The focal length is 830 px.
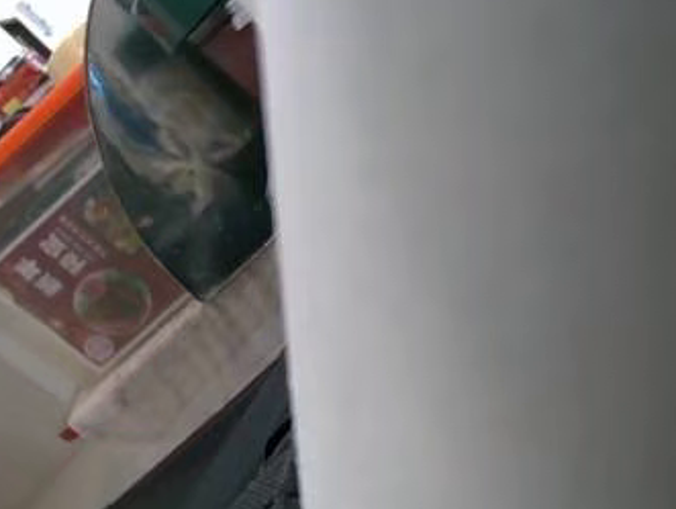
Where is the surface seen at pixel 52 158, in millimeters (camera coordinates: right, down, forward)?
(-316, -106, 974)

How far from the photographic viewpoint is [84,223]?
0.996 metres

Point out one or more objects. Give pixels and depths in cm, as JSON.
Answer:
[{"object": "held leg", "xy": [654, 274], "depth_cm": 4.1}]

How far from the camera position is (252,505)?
0.257ft

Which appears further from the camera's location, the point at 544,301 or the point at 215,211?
the point at 215,211

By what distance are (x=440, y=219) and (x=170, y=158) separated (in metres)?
0.961

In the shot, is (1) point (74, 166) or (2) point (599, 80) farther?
(1) point (74, 166)

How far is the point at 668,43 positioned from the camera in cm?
3.8

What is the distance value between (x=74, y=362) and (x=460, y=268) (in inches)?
42.43

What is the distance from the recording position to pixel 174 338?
3.357 ft

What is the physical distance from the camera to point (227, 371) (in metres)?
1.038

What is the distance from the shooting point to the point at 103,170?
0.977m

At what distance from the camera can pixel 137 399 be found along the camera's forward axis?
1042 mm

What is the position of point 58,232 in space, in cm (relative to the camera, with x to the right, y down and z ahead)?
(-31.9, -2.5, 99.9)

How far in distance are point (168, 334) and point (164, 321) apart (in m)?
0.026

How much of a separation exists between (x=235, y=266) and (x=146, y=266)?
0.107 m

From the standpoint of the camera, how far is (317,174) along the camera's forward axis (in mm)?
51
